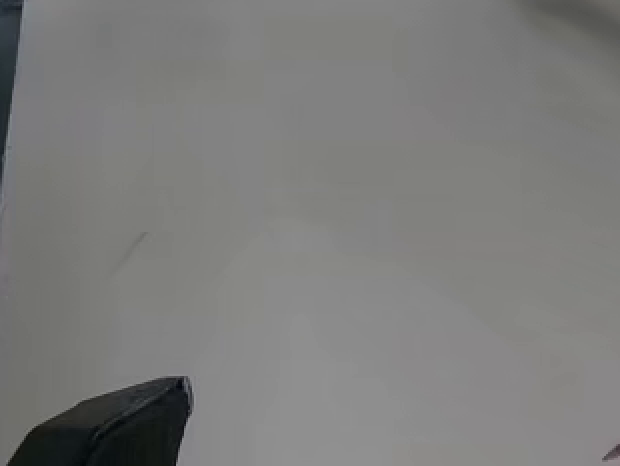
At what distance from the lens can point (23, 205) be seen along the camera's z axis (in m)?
0.264

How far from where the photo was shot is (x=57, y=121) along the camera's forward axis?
0.951 ft

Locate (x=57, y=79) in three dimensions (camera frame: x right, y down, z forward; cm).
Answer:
(-9.2, -5.5, 30.6)

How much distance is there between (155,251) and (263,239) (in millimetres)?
33

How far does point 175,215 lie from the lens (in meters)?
0.257

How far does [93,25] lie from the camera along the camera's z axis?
0.328m

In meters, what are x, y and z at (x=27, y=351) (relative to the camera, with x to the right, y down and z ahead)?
(-0.079, 0.034, 0.227)

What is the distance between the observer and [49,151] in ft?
0.918

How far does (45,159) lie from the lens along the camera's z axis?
0.911 feet

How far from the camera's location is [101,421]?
7.9 cm

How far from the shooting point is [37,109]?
29.5cm

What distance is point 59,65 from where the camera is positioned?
1.023 ft

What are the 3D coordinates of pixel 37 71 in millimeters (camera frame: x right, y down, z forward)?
(-100, -59, 310)
